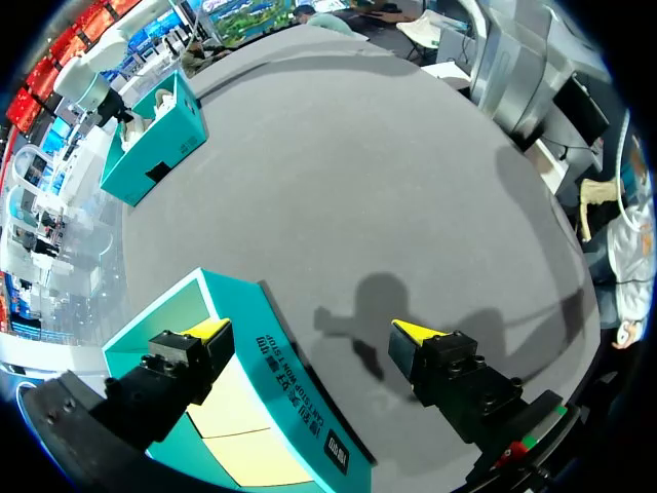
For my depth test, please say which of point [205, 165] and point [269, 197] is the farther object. Point [205, 165], I'd say.
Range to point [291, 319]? Around 30.1 cm.
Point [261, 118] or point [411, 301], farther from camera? It would be point [261, 118].
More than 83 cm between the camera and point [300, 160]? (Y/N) N
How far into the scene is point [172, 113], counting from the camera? About 32.4 cm.
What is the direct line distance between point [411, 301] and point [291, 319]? Best guess: 17.3 cm.
